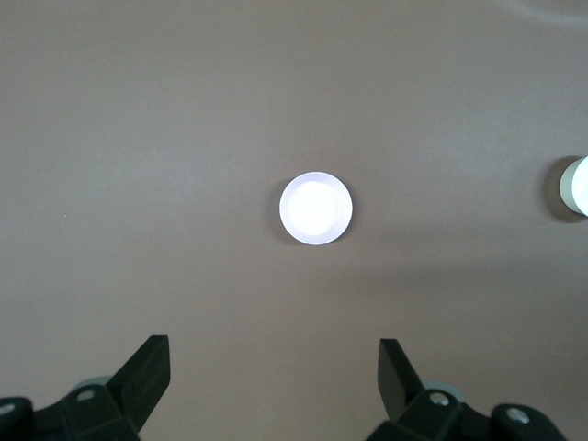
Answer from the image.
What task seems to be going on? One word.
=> Grasping
does the spot near x=317, y=209 exceed 20 inches in distance from the camera
(Y/N)
=> Y
Find the depth of the spot at pixel x=357, y=127. Measure in inches.
=> 24.5 inches
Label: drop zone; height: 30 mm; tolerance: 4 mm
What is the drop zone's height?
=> The drop zone's height is 30 mm.
i need the depth for the spot at pixel x=529, y=277
Measure in inches.
=> 25.1 inches
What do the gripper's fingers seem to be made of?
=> They look like black plastic or dark-coated metal, with metal screws.
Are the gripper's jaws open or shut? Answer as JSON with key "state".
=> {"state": "open"}
